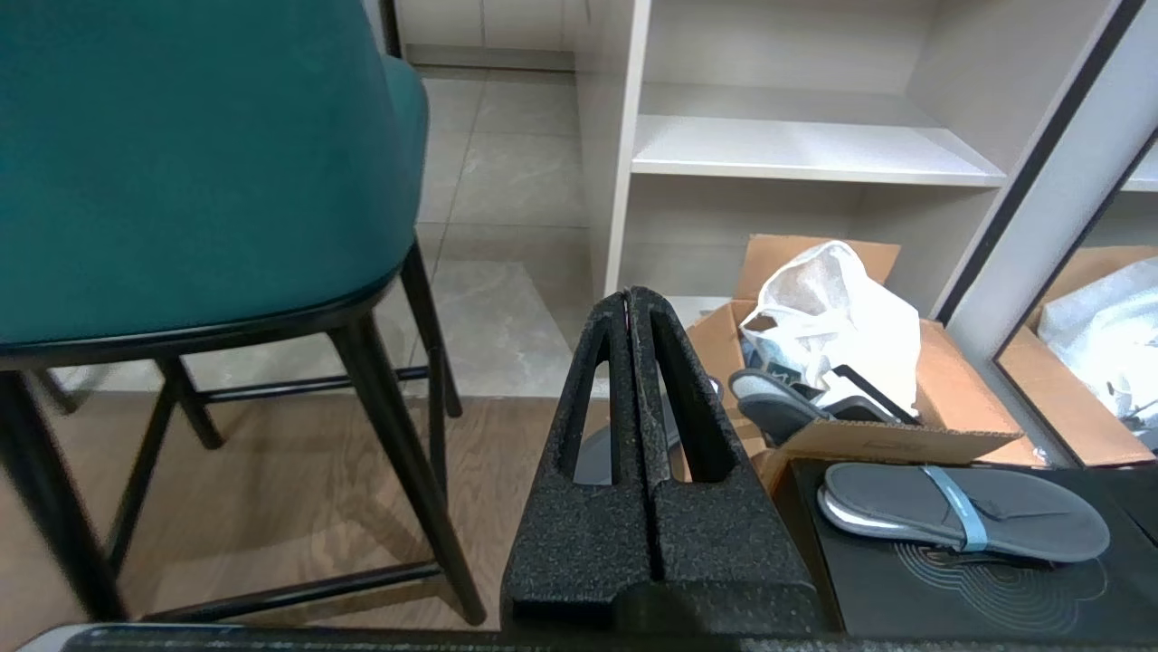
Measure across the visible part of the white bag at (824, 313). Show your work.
Actual size ≈ 24.0 cm
Edges: (764, 284), (918, 358)
Size in the image = √((918 - 764)² + (358 - 284)²) = 171 px
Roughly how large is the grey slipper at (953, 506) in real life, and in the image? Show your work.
Actual size ≈ 30.0 cm
Edges: (819, 491), (1105, 524)
Size in the image = √((1105 - 819)² + (524 - 491)²) = 288 px
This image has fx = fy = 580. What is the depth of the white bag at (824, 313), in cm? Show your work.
Depth = focal length · actual size / size in the image = 580 · 24.0 / 171 = 81.4 cm
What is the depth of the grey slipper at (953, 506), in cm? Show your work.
Depth = focal length · actual size / size in the image = 580 · 30.0 / 288 = 60.4 cm
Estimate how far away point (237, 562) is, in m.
0.827
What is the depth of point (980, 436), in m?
0.646
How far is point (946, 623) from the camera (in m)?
0.558
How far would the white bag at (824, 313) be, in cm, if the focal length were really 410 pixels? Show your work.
Depth = focal length · actual size / size in the image = 410 · 24.0 / 171 = 57.5 cm
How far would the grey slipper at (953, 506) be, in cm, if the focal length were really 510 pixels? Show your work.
Depth = focal length · actual size / size in the image = 510 · 30.0 / 288 = 53.1 cm
